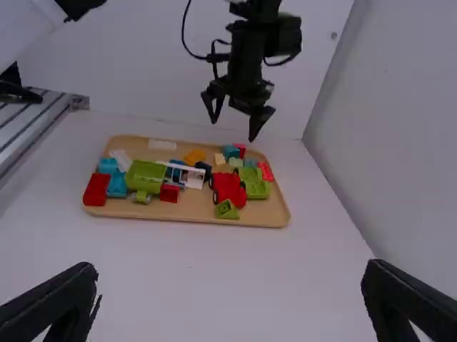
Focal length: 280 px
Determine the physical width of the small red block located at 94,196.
Maybe 3.2 centimetres.

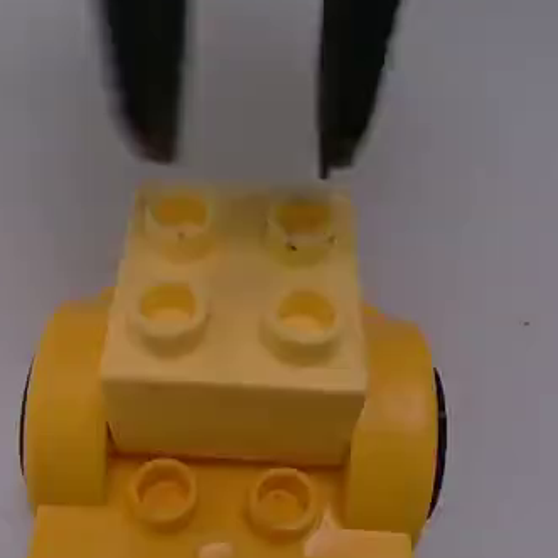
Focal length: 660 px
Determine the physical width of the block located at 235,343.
Maybe 3.2 centimetres.

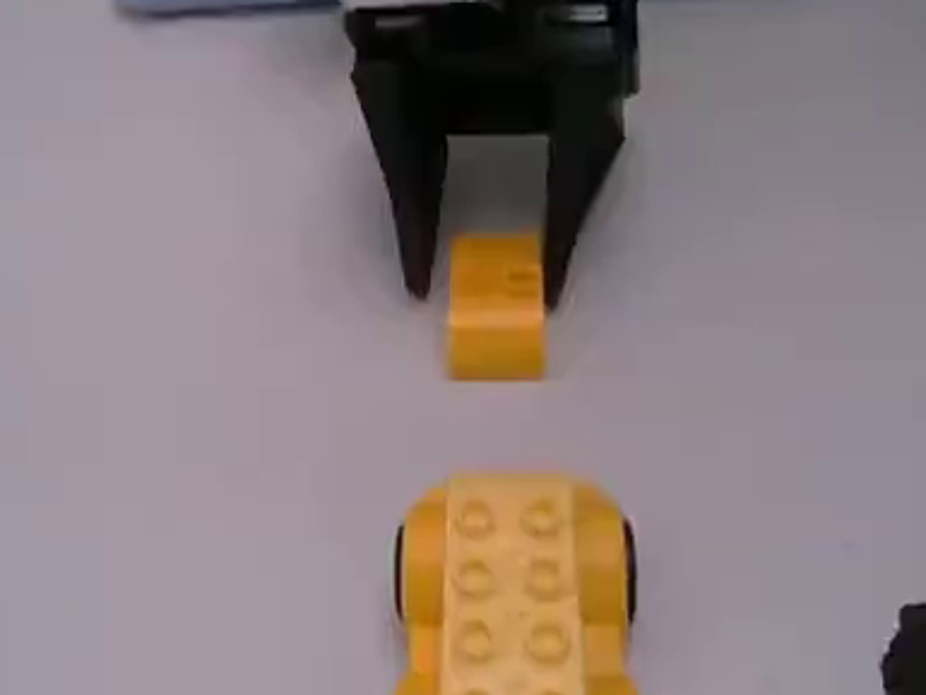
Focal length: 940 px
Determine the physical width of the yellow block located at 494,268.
Maybe 3.0 centimetres.

